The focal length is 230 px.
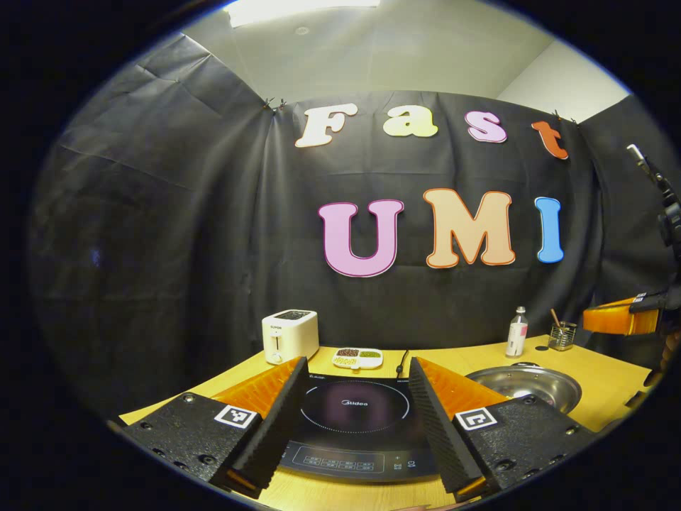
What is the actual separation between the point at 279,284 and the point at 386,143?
0.789m

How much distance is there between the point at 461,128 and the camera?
28.99 inches

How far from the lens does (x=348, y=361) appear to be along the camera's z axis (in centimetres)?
63.3

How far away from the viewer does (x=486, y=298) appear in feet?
2.244

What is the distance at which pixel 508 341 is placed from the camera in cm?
52.9

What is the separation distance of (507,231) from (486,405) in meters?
0.826

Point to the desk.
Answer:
[602,373]

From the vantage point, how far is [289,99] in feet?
3.516

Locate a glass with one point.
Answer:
[562,335]

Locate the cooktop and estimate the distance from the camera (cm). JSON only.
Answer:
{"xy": [354, 419], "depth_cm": 29.2}

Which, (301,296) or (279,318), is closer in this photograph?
(279,318)

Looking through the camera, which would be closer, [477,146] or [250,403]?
[250,403]

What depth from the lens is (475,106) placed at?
28.48 inches

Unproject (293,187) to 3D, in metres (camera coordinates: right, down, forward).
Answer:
(-0.205, -0.326, 0.913)

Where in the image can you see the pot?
[524,383]

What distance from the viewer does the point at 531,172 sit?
62.4 centimetres

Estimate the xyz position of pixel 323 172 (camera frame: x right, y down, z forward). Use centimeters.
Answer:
(-7.8, -39.3, 88.4)

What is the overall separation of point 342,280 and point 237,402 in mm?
751

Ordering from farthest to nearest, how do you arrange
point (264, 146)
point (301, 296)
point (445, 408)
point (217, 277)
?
point (264, 146)
point (301, 296)
point (217, 277)
point (445, 408)

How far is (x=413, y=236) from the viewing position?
762mm

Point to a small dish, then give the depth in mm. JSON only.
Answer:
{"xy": [357, 357], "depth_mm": 667}

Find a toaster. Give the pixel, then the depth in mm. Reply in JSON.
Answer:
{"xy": [290, 335], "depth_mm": 594}

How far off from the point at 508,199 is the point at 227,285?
114.5cm
